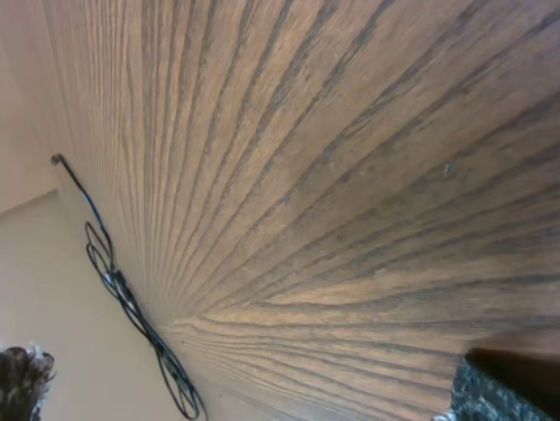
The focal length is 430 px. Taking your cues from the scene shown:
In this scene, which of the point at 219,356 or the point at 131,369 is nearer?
the point at 219,356

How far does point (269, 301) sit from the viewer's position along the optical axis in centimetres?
17.6

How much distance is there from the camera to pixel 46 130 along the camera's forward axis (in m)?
0.49

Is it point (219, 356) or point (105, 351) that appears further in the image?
point (105, 351)

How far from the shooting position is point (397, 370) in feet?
0.41

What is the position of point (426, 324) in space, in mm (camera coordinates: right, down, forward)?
(35, 27, 103)

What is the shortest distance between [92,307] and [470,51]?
1.03m

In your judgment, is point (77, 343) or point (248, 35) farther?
point (77, 343)

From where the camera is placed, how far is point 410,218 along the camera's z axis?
0.09m

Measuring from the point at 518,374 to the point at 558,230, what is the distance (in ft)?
0.12

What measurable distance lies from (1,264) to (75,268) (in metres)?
0.16

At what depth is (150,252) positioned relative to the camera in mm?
331

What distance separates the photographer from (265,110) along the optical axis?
4.42 inches

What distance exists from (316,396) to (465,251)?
128 mm

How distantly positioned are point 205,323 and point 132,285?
11.28 inches

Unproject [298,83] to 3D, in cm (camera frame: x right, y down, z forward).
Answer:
(0.4, -2.9, 9.7)

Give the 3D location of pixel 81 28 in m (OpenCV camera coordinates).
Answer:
(-0.096, -0.088, 0.200)

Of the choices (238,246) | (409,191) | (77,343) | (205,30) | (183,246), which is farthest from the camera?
(77,343)

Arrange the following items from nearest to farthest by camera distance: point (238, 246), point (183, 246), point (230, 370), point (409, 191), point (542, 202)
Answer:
point (542, 202) < point (409, 191) < point (238, 246) < point (183, 246) < point (230, 370)

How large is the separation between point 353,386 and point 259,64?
113 mm

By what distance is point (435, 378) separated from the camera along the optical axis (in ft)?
0.36

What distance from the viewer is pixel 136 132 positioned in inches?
8.28

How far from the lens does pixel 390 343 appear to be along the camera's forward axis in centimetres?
11.9
